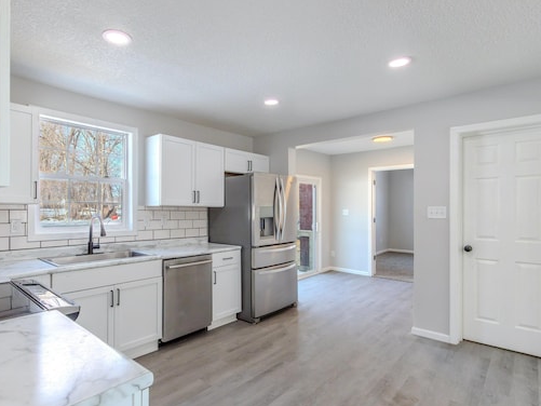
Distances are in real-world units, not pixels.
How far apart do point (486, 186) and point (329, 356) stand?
2.18 metres

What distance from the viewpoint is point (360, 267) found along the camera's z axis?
626 cm

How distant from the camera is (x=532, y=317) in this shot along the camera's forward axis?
3.01 m

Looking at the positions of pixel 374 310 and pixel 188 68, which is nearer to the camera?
pixel 188 68

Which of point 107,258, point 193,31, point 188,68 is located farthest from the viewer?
point 107,258

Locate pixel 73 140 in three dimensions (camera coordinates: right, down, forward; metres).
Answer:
(-1.91, -0.60, 3.02)

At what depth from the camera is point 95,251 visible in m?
2.98

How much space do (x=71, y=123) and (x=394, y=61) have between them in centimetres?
285

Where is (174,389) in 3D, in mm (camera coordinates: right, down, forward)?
(-698, 1347, 2262)

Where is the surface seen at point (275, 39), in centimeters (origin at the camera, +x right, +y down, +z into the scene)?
(3, -106, 215)

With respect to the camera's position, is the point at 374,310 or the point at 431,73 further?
the point at 374,310

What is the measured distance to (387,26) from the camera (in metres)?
2.04

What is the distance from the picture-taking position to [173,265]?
2.99 m

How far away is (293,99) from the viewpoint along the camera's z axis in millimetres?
3293

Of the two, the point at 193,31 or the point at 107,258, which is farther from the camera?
the point at 107,258

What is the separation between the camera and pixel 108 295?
2.52 meters

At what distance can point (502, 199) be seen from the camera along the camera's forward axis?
10.4 feet

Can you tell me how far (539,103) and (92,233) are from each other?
161 inches

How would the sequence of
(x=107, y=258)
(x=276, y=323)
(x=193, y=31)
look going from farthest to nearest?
(x=276, y=323) > (x=107, y=258) > (x=193, y=31)

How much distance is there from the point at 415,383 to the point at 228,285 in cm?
197

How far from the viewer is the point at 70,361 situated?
0.76 meters

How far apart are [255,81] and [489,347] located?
3.26 meters

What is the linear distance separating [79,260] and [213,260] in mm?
1275
